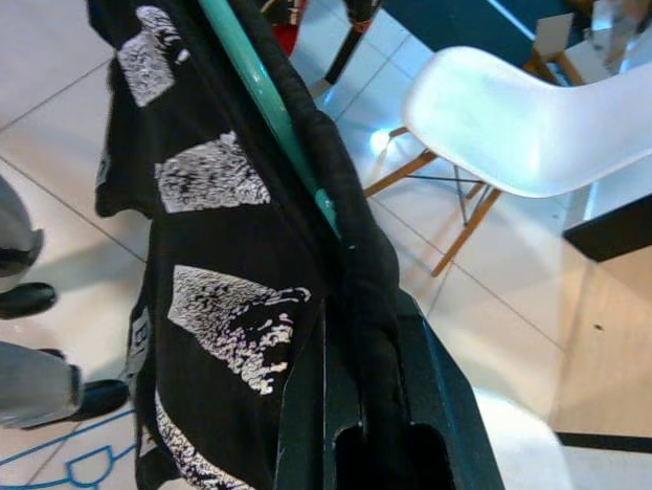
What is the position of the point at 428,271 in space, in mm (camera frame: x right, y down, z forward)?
(302, 78, 1246)

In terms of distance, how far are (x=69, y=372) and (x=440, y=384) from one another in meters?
0.609

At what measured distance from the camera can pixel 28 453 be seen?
0.785 metres

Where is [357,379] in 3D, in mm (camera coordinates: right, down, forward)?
(5, 23, 73)

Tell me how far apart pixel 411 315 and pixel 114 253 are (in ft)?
3.254

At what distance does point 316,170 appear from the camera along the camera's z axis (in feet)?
0.324

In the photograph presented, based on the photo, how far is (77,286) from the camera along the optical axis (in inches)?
35.49

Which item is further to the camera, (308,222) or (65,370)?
(65,370)

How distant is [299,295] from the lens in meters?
0.112

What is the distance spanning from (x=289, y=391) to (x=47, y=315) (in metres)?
0.970

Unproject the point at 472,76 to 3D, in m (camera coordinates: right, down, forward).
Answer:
(0.349, -0.400, 0.997)

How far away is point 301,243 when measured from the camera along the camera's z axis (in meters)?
0.104

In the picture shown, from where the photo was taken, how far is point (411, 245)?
49.47 inches

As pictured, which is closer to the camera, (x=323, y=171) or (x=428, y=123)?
(x=323, y=171)

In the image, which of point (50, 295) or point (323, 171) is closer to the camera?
point (323, 171)

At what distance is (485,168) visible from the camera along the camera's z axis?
0.899 meters

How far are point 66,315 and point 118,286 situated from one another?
0.112m

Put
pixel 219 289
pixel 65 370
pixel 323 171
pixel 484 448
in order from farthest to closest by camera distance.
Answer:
pixel 65 370, pixel 219 289, pixel 323 171, pixel 484 448

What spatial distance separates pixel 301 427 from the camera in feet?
0.224

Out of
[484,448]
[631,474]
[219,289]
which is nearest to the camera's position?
[484,448]

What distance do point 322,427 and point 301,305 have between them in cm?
4.4

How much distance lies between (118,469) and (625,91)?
4.222 feet

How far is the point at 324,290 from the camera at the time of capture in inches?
4.01
